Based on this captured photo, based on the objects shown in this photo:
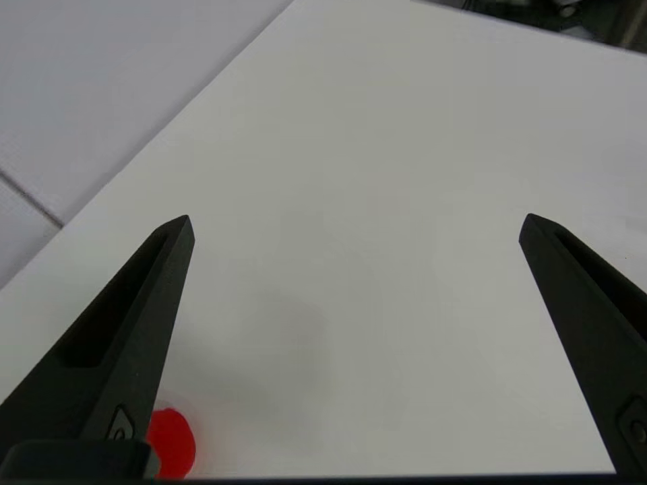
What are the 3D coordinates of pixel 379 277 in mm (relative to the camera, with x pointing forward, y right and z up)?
(327, 42, -26)

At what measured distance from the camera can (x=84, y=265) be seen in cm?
37.0

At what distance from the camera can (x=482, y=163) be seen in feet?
1.211

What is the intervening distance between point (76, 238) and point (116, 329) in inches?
13.86

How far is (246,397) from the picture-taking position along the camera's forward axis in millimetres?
294

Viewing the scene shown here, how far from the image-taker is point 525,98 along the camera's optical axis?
1.317 feet

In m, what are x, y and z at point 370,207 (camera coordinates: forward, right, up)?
(0.361, 0.039, 0.029)

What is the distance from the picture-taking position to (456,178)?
364 millimetres

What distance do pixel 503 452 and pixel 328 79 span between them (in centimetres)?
36.9

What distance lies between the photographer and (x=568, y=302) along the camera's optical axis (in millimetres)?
97

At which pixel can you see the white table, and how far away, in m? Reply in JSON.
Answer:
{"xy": [398, 168], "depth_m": 0.379}

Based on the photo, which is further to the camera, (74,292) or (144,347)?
(74,292)

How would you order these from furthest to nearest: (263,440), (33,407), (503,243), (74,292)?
1. (74,292)
2. (503,243)
3. (263,440)
4. (33,407)

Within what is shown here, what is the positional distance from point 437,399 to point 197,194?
0.868ft

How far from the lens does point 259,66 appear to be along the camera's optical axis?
48.1cm

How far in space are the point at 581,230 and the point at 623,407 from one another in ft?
0.931

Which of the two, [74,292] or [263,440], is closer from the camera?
[263,440]

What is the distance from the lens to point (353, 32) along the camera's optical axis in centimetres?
48.8
